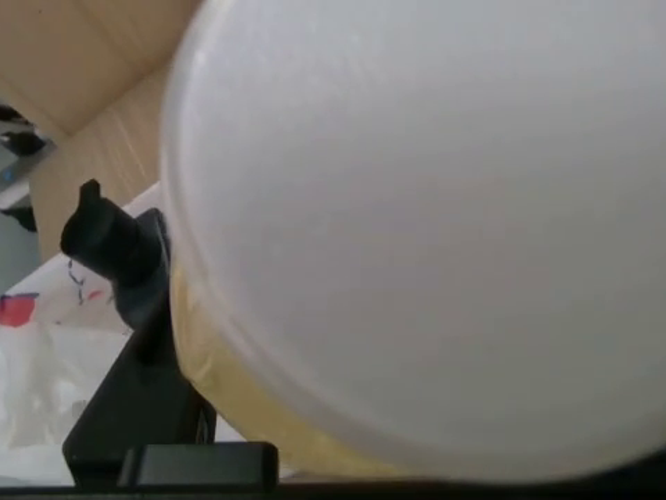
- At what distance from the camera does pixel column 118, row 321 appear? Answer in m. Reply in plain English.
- The depth of pixel column 118, row 321 is 0.296 m.
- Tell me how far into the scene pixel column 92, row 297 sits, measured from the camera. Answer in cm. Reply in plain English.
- The camera is separated from pixel column 92, row 297 by 27.9 cm.
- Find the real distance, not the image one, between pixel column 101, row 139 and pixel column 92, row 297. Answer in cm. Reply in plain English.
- The segment joining pixel column 101, row 139 and pixel column 92, row 297 has a length of 28.0 cm.
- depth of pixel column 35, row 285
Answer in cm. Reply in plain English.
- Pixel column 35, row 285 is at a depth of 26.0 cm.
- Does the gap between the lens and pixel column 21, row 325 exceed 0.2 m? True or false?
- True
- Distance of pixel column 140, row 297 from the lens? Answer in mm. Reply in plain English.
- The distance from the camera to pixel column 140, row 297 is 206 mm.
